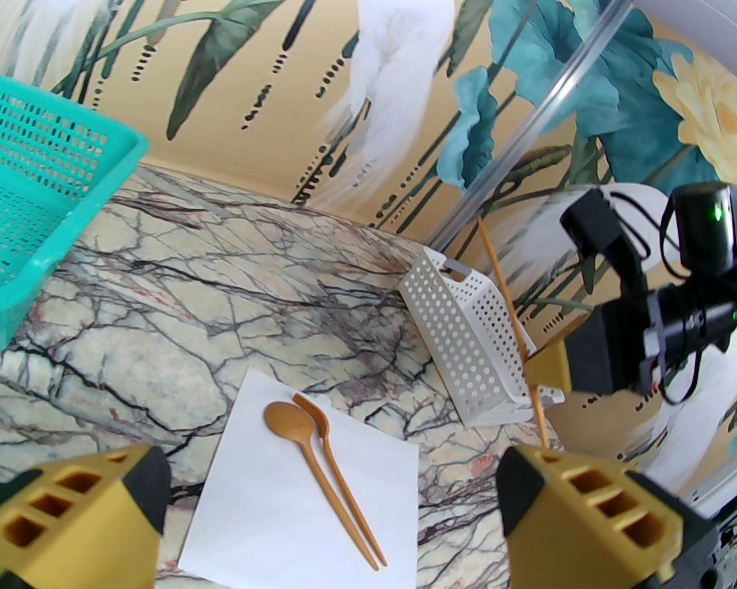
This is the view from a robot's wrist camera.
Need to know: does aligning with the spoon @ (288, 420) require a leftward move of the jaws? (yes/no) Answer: Yes.
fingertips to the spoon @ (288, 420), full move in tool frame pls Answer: Left 0.03 meters, down 0.16 meters and forward 0.16 meters.
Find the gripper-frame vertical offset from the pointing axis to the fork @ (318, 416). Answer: Down 0.17 meters.
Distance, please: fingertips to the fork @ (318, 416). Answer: 0.25 meters.
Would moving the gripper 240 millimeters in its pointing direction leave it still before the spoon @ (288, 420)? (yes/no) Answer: No.
